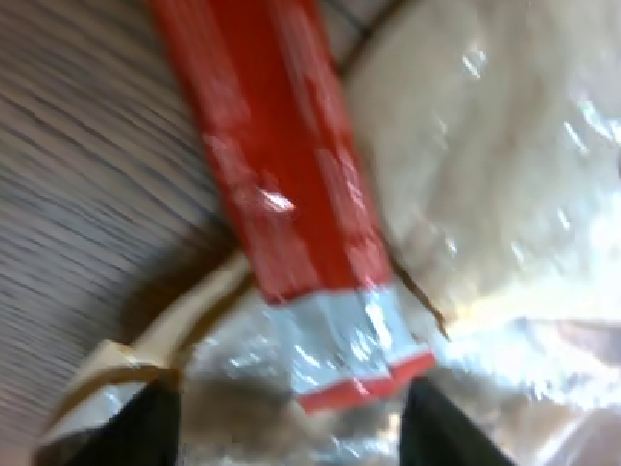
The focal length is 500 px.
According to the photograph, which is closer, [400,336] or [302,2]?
[302,2]

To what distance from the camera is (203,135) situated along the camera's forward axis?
0.094 meters

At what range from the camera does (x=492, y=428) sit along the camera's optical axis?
0.409ft

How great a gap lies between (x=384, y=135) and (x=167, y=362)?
74mm

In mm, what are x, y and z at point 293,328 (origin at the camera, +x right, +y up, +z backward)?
(-4, -21, -107)

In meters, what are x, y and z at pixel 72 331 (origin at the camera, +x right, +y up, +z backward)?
(-0.066, -0.027, -0.134)

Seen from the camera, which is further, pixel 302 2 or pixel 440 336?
pixel 440 336

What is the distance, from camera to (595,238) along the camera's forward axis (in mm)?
93

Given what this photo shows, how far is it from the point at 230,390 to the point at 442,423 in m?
0.063

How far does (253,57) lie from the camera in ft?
0.289

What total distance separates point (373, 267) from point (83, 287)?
78 mm

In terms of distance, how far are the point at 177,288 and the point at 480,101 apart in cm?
8.5

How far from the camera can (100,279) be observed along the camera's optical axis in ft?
0.417

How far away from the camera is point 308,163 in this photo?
0.306 feet

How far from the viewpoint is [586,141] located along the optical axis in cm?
8.7

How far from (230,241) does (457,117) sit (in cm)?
6.1

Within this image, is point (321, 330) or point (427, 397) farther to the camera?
point (321, 330)

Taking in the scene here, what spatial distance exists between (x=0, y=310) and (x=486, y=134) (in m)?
0.128

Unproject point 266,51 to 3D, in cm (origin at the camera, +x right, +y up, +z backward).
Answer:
(-0.8, 3.2, -8.8)

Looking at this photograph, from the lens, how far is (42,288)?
12.7cm

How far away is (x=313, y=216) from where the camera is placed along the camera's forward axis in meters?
0.097
